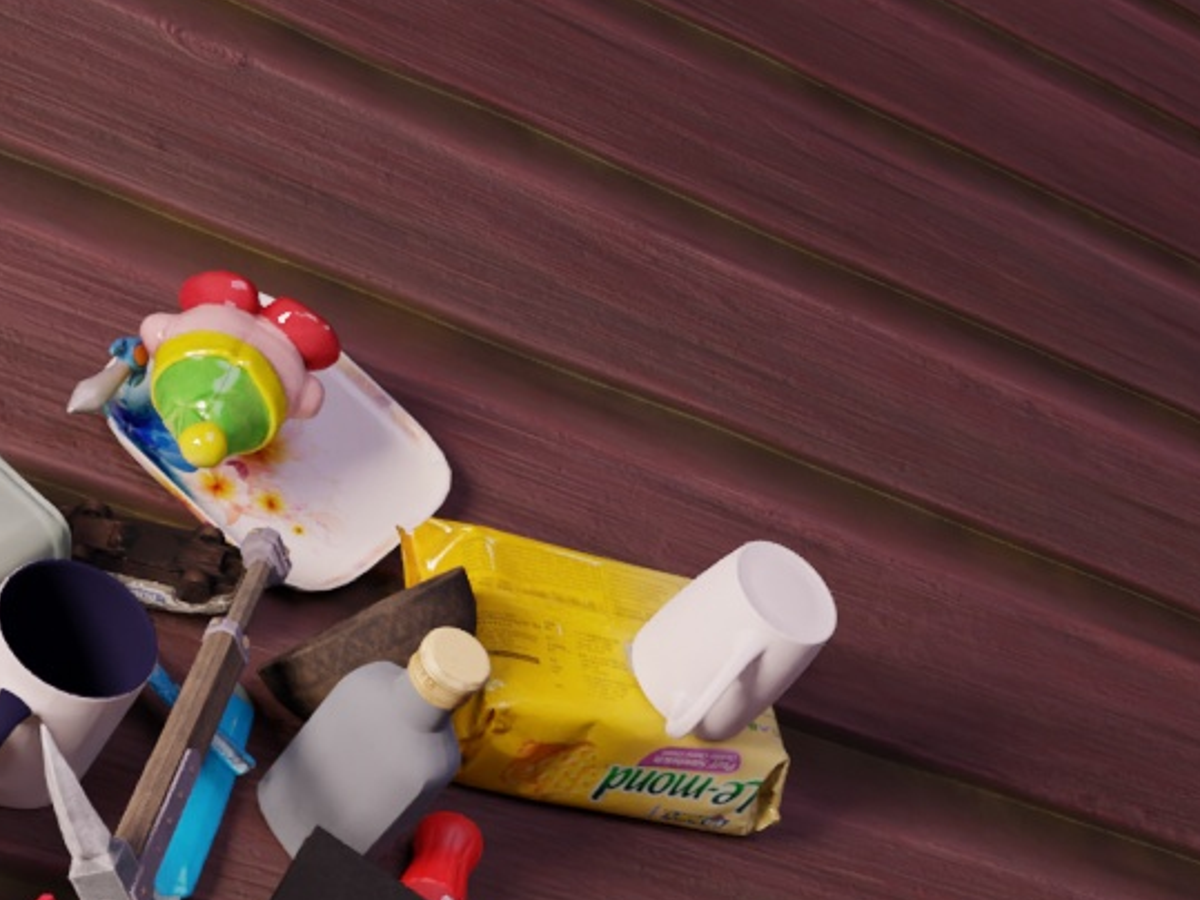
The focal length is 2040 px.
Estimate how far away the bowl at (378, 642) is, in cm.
106.9
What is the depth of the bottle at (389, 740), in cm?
99.6
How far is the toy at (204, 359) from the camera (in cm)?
111.7
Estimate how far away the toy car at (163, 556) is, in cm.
107.7
